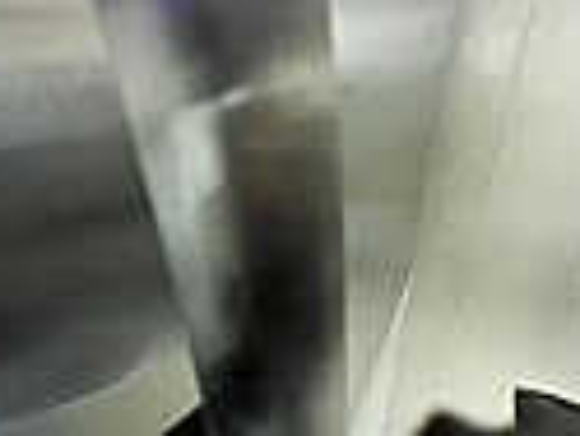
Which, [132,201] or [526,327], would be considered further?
[526,327]

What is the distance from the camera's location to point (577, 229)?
711 millimetres

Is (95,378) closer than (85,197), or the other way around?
(85,197)

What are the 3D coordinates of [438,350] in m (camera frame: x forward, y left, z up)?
(0.965, -0.352, -0.314)

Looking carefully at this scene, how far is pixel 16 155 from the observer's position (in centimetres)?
12.8

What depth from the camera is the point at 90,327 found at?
169 millimetres

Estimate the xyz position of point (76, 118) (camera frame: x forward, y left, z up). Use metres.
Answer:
(0.133, 0.065, 0.030)

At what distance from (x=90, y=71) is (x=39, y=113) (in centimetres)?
1.9

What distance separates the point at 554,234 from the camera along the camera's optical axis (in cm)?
73.3

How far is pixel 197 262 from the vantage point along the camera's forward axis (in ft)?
0.257

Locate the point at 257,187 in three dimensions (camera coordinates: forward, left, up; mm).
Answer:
(77, 6, 5)

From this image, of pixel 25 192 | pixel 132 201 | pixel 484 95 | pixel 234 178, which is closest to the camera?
pixel 234 178

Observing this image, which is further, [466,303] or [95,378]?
[466,303]

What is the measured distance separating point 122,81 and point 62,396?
147 mm

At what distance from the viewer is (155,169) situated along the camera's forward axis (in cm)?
7.3

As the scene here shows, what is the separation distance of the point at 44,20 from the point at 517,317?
94.2cm

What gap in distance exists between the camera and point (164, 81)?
6.6 centimetres

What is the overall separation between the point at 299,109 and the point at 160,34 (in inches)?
1.06

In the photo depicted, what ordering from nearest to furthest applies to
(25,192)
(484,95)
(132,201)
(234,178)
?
(234,178) → (25,192) → (132,201) → (484,95)

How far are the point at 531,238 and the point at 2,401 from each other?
83.4 cm

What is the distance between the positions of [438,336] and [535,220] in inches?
13.99

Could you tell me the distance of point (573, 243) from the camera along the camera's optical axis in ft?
2.363

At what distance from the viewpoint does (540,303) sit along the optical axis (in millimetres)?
806
